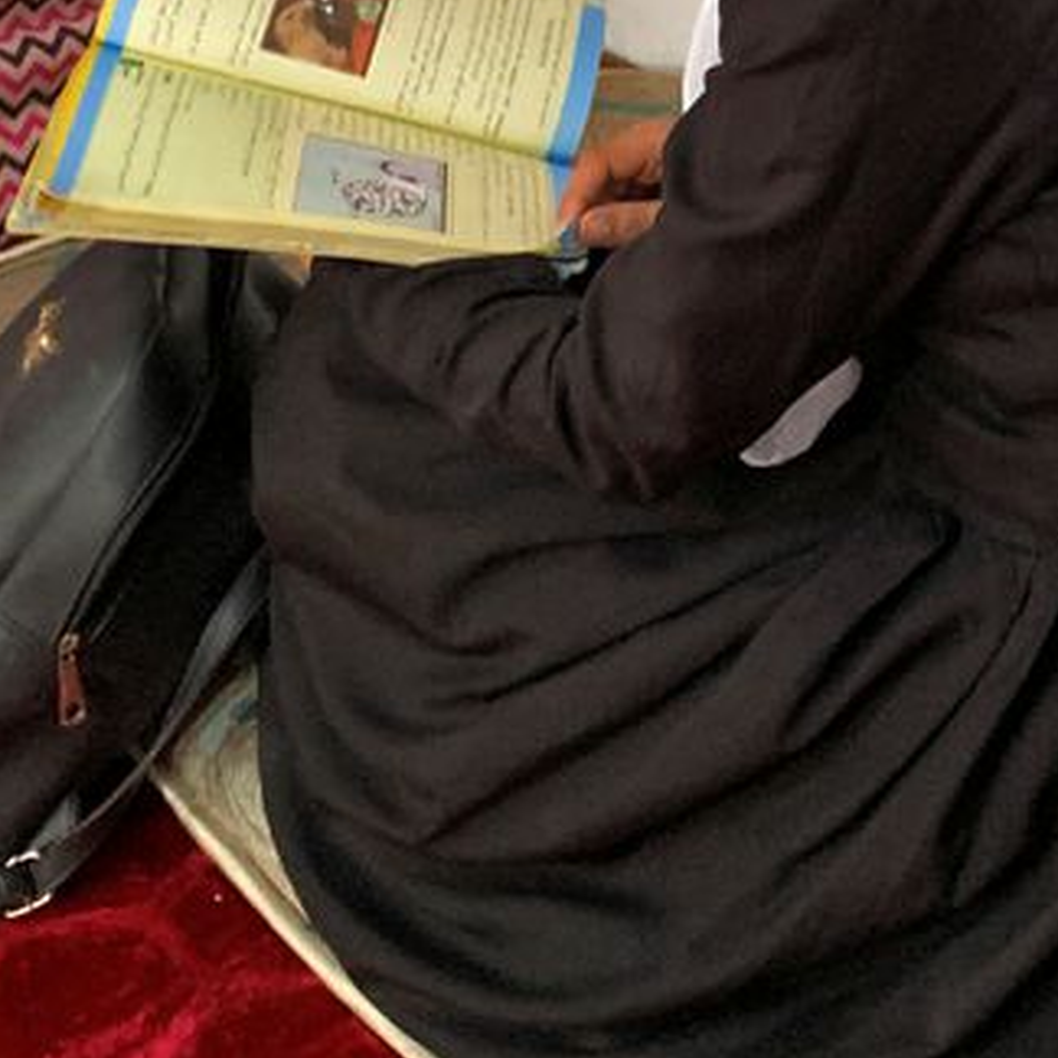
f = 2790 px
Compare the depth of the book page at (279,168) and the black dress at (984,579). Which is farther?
book page
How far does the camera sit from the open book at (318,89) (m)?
1.556
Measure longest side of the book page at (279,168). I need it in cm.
26.8
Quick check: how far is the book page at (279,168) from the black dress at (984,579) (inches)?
18.1
